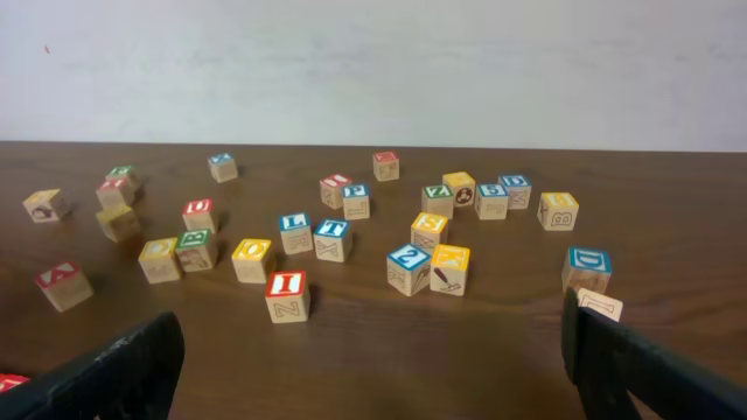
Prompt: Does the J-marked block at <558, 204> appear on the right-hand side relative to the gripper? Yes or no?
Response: Yes

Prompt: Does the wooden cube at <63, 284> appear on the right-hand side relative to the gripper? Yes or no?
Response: No

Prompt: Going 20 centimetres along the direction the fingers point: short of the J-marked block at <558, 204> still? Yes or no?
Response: Yes

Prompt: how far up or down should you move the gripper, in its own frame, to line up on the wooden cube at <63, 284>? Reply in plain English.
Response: In the gripper's own frame, the vertical correction needed to align with the wooden cube at <63, 284> is 12.8 centimetres down.

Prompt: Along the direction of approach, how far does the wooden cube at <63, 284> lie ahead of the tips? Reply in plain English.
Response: The forward distance from the fingertips along the tool axis to the wooden cube at <63, 284> is 20.1 centimetres.

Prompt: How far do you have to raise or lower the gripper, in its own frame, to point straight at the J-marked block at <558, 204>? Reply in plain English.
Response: For the arm to point straight at the J-marked block at <558, 204>, its up/down shift in the tool frame is 9.1 centimetres down.

